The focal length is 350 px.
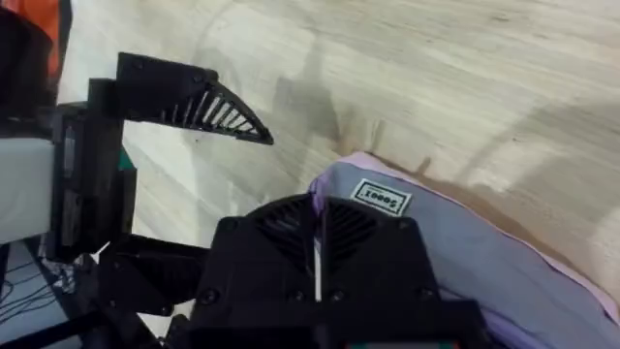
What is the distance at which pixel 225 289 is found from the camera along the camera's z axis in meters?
0.118

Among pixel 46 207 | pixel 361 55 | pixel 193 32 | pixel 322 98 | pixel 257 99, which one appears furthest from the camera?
pixel 193 32

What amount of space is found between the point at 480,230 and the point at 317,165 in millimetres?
164

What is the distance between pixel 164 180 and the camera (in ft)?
1.562

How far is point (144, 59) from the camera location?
213mm

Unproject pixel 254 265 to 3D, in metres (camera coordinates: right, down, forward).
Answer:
(-0.022, 0.034, 0.127)

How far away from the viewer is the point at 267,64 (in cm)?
37.4

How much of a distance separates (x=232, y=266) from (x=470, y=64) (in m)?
0.233

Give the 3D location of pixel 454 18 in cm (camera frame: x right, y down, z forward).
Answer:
(10.8, -11.6, 27.2)

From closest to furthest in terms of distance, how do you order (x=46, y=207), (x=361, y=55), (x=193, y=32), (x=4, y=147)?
(x=4, y=147), (x=46, y=207), (x=361, y=55), (x=193, y=32)

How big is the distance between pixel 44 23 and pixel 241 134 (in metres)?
0.828

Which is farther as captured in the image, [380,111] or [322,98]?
[322,98]

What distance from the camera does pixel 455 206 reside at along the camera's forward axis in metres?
0.239

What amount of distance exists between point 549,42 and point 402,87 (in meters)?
0.104

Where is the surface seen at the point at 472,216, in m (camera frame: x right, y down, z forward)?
(0.103, 0.031, 0.232)

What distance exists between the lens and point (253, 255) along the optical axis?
0.434 feet

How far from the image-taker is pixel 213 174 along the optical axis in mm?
424

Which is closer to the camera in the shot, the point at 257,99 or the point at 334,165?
the point at 334,165

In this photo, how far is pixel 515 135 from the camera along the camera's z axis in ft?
0.830

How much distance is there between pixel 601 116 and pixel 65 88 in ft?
2.418

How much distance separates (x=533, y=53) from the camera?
0.806ft

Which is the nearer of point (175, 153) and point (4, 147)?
point (4, 147)

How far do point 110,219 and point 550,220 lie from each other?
0.310 m
